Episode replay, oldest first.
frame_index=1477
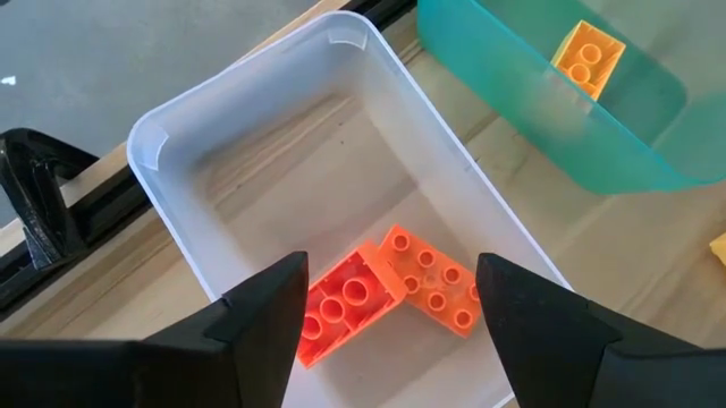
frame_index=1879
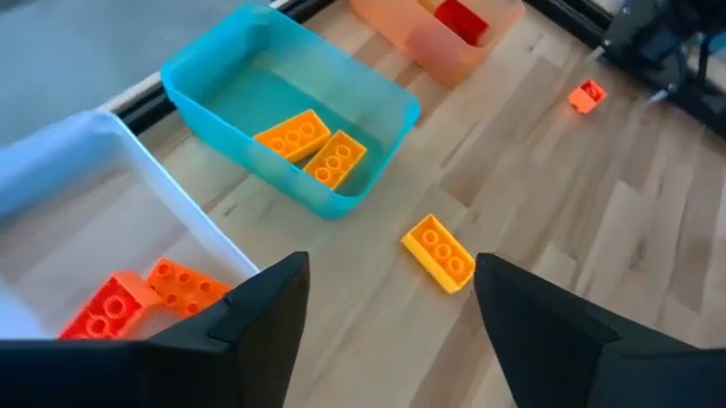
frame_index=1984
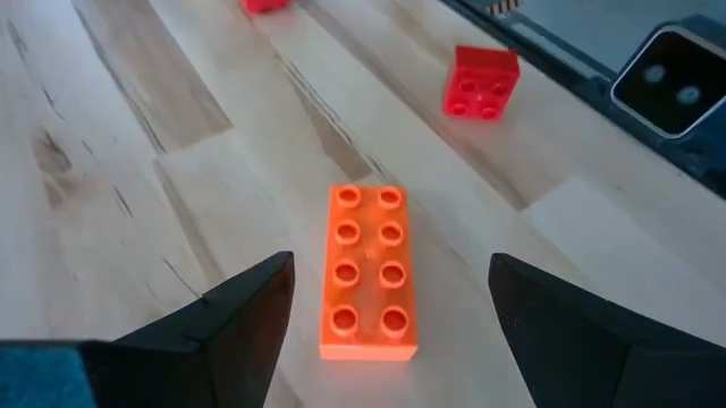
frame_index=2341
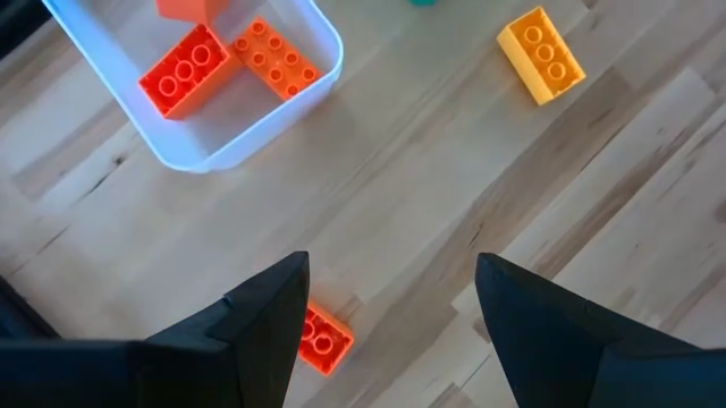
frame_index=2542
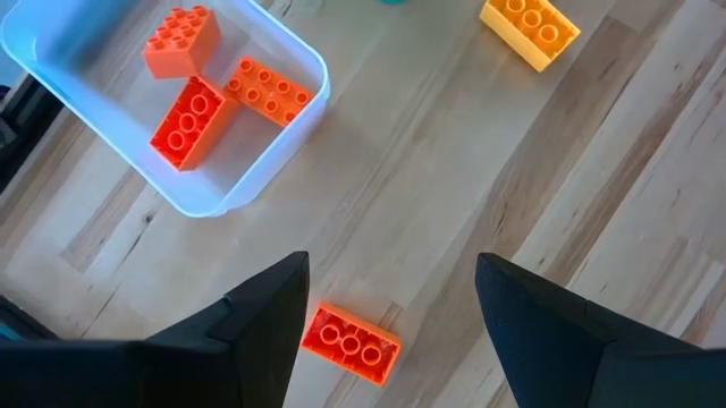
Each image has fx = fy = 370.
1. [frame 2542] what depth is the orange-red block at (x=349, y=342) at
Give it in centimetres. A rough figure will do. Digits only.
26
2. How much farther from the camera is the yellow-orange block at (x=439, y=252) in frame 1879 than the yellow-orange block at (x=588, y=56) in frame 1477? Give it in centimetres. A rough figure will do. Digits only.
10
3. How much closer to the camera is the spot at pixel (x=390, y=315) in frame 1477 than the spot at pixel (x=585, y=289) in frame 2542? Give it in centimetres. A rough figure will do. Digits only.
6
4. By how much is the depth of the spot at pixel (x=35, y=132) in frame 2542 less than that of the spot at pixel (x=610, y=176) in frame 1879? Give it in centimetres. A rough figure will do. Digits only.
15
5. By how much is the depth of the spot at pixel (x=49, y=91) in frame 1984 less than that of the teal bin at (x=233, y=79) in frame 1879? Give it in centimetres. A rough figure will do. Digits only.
16
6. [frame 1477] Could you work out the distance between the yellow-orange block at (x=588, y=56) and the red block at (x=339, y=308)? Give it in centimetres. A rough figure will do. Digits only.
21
